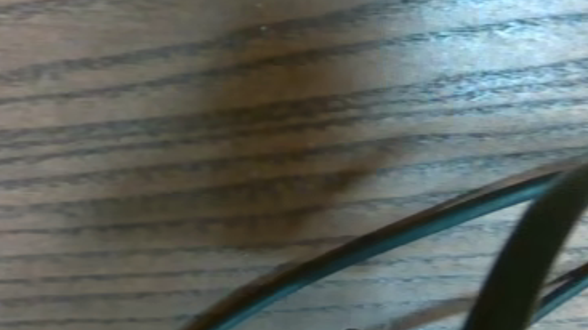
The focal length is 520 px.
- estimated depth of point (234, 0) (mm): 106
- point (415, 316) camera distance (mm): 115
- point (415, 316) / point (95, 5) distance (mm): 93
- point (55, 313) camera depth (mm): 124
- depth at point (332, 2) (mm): 104
